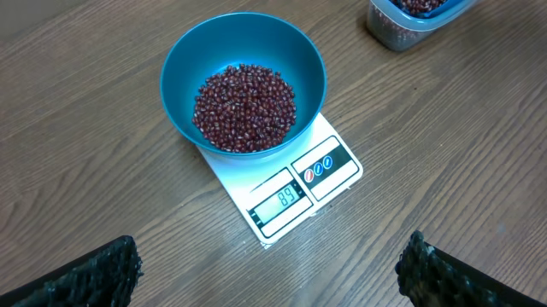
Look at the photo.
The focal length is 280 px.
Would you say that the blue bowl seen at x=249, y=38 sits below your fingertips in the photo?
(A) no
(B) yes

(A)

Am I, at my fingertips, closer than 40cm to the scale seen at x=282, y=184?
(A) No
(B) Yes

(B)

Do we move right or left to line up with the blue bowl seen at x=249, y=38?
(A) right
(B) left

(B)

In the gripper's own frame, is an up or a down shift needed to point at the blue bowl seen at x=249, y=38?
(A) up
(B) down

(A)

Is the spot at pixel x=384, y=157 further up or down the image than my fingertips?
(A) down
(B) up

(B)

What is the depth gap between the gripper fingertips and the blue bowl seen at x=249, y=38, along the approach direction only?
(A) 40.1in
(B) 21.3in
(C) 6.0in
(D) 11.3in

(D)

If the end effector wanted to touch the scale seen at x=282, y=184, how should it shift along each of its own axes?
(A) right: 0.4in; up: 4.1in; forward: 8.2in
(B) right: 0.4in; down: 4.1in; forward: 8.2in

(B)

